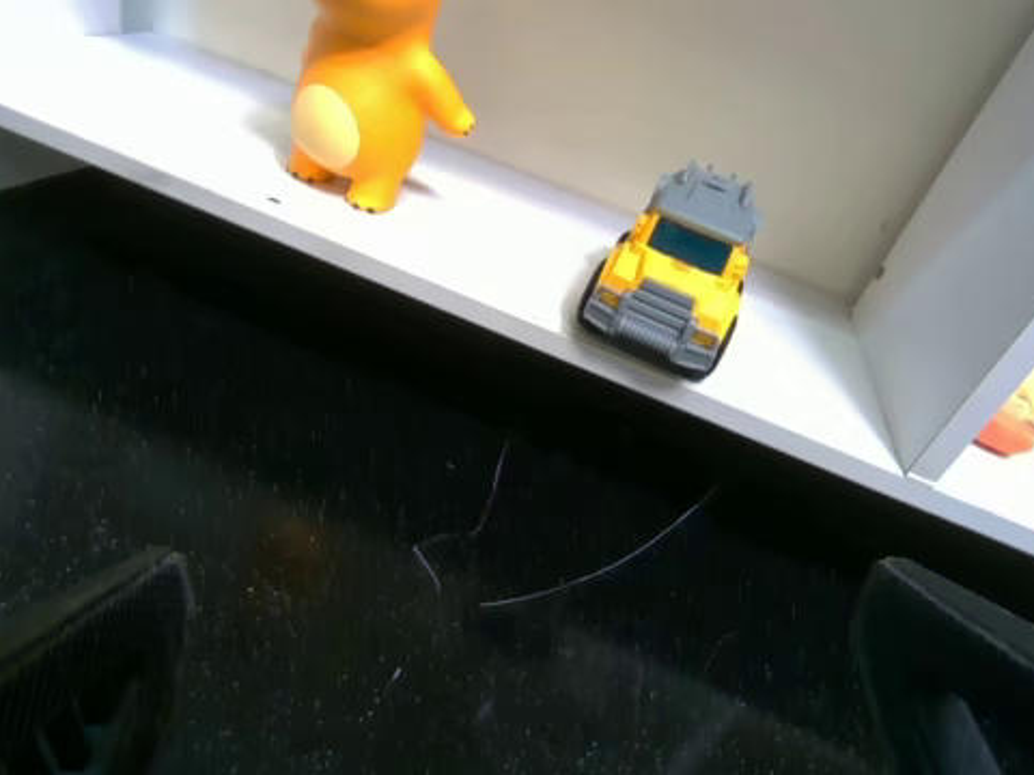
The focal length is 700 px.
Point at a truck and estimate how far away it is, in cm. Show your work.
Pixel: (675, 274)
Endpoints: (622, 234), (742, 294)
Size in pixels = sqrt((742 - 622)^2 + (294 - 234)^2) = 134 px
Actual size: about 5.5 cm
Distance from the camera = focal length * actual size / size in pixels = 700 * 5.5 / 134 = 28.7 cm
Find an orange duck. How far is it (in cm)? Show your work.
Pixel: (365, 97)
Endpoints: (294, 106), (466, 106)
Size in pixels = 466 - 294 = 172 px
Actual size: about 8.2 cm
Distance from the camera = focal length * actual size / size in pixels = 700 * 8.2 / 172 = 33.4 cm
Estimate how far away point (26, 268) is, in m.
0.40
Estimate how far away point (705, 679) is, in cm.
29.4
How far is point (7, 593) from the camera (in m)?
0.24
